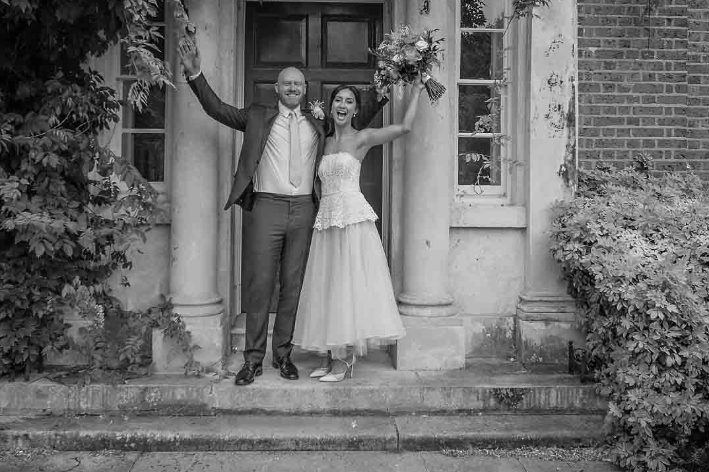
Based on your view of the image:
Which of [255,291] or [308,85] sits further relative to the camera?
[308,85]

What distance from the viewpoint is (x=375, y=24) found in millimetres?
5591

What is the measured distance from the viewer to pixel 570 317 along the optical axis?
5.15 metres

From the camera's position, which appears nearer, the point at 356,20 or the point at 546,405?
the point at 546,405

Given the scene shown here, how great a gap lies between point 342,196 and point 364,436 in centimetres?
155

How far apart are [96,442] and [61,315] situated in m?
0.92

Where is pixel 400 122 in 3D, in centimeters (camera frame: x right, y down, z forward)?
(32, -82, 475)

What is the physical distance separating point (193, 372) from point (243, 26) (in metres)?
2.82

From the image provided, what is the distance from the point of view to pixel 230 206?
15.7 feet

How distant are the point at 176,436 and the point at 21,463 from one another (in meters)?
0.91

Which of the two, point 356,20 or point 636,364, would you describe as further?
point 356,20

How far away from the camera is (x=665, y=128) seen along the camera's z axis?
544 centimetres

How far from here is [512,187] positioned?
5.29 metres

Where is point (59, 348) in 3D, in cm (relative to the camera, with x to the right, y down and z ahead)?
(-204, 77, 458)

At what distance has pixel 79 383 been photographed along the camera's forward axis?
14.8ft

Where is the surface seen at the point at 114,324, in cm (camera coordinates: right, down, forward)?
(-173, 62, 476)

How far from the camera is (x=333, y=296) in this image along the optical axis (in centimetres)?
461

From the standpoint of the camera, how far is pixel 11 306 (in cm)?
436

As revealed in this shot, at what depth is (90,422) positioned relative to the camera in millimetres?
4336

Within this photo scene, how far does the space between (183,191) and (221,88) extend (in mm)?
844

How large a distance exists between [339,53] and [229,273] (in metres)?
2.07
